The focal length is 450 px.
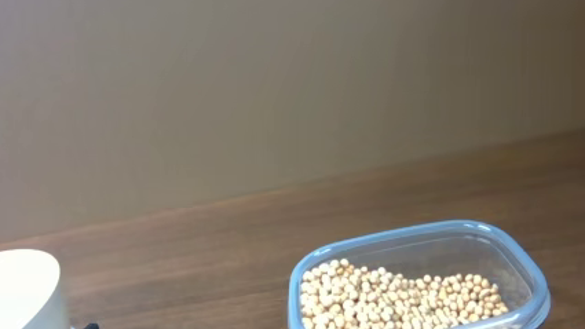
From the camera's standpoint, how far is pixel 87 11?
54.7cm

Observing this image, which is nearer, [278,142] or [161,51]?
[161,51]

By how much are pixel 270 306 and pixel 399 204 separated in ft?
0.686

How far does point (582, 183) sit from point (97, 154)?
1.987ft

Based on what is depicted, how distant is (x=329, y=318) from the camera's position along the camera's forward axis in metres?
0.269

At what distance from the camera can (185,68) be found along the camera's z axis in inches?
22.62

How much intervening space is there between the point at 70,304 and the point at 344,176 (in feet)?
1.204

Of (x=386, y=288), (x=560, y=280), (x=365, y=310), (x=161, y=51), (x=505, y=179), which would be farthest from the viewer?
(x=161, y=51)

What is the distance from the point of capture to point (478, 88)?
59.3 centimetres

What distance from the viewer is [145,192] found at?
0.638 m

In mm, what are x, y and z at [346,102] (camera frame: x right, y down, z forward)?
(72, -82, 595)

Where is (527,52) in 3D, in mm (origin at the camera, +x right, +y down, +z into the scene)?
(311, -147, 576)

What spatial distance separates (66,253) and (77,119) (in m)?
0.175

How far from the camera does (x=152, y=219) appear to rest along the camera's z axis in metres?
0.627

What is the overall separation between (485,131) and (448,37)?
0.474ft

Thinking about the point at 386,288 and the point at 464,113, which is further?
the point at 464,113

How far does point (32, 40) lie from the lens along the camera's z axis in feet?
1.834

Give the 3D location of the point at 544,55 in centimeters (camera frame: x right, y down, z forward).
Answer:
(33.4, -14.4, 57.7)

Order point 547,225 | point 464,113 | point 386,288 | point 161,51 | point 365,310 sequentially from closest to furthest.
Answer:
point 365,310 → point 386,288 → point 547,225 → point 161,51 → point 464,113

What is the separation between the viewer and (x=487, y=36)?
22.29 inches

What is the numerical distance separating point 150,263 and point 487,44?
1.636 feet

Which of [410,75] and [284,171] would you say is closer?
[410,75]

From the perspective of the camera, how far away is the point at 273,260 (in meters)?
0.471
